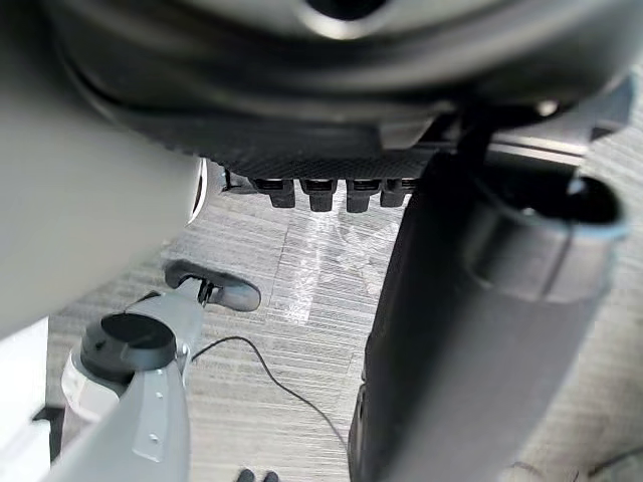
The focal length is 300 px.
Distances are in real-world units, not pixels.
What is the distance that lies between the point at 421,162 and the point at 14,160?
0.090m

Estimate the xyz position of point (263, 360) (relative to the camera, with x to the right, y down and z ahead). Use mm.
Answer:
(-172, 247, 702)

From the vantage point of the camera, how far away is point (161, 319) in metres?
0.396

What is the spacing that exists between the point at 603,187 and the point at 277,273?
628mm

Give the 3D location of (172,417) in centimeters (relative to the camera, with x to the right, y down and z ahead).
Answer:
(-15.5, 15.2, 28.1)

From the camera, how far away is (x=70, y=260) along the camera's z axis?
0.067 m

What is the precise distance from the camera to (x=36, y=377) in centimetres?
63.3

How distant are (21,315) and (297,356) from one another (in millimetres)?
690

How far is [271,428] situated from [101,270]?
2.685 feet

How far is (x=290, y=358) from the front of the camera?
715mm

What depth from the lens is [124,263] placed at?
0.296 feet

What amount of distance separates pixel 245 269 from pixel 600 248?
0.634 metres

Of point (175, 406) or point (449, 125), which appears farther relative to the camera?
point (175, 406)

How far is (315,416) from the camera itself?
0.779 meters

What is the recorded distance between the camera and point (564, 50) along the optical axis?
36mm

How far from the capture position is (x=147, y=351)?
0.328m

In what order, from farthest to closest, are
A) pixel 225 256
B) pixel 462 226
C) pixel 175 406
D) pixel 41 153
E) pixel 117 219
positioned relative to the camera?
pixel 225 256, pixel 175 406, pixel 117 219, pixel 41 153, pixel 462 226

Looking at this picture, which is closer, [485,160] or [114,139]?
[485,160]

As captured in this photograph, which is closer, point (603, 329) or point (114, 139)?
point (114, 139)

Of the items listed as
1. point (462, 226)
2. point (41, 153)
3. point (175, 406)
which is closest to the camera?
point (462, 226)

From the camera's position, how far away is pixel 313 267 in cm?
65.7

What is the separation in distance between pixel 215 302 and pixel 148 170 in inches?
22.18

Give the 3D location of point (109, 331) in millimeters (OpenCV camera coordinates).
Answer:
(-257, 86, 335)
